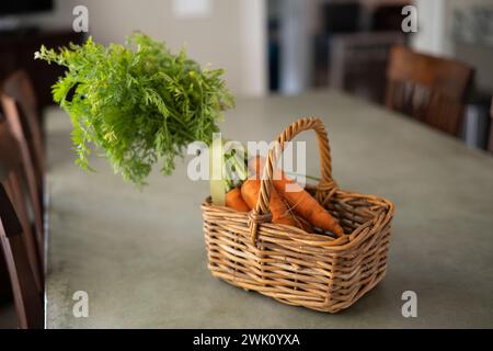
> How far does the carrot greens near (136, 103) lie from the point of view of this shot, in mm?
1355 millimetres
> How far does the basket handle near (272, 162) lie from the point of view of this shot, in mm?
1257 millimetres
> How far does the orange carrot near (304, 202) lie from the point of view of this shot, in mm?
1376 millimetres
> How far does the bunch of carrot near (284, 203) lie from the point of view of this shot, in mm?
1366 millimetres
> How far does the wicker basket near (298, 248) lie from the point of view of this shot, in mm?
1258 millimetres
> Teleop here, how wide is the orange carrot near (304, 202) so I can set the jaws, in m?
0.031 metres
